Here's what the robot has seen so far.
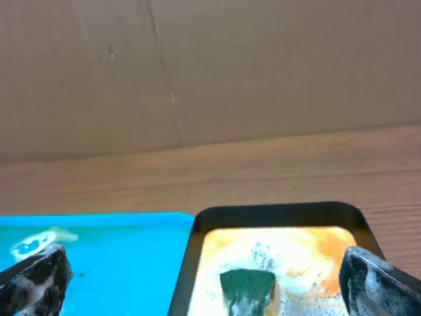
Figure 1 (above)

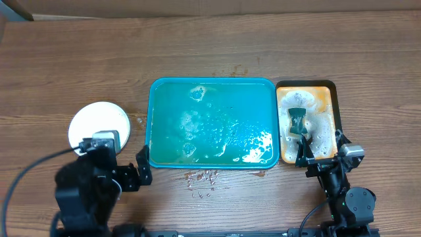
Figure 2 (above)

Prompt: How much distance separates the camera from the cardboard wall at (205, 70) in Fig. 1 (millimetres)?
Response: Close to 566 millimeters.

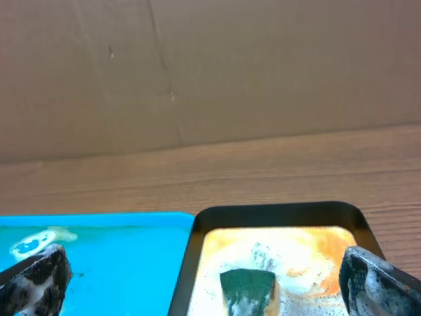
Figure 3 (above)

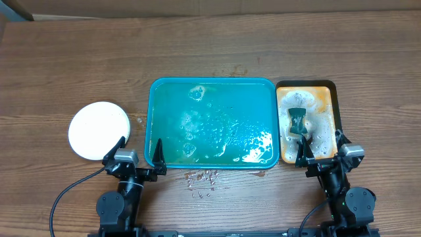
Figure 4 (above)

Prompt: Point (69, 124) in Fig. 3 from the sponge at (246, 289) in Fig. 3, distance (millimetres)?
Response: Around 584 millimeters, point to point.

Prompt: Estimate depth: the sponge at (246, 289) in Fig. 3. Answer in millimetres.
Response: Approximately 255 millimeters.

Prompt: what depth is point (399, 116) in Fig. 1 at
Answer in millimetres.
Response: The depth is 564 millimeters.

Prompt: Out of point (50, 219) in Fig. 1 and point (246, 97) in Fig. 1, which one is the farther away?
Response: Probably point (246, 97) in Fig. 1.

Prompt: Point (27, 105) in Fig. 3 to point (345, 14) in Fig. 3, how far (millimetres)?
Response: Roughly 695 millimeters in a straight line.

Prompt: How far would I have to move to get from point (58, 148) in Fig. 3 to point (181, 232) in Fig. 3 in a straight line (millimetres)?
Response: 487 millimeters

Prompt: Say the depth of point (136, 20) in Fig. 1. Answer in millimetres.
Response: Its depth is about 532 millimeters.

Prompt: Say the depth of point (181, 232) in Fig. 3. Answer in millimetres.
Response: I'd say 382 millimeters.

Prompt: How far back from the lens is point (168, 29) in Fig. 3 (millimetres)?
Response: Approximately 534 millimeters.

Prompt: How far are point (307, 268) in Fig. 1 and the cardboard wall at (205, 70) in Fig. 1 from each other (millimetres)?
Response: Best guess: 409 millimeters.

